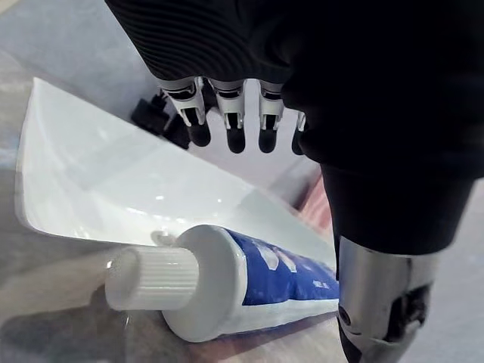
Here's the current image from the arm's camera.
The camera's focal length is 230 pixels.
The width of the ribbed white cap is 1.6 centimeters.
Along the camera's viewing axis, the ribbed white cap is 6.0 centimeters out.
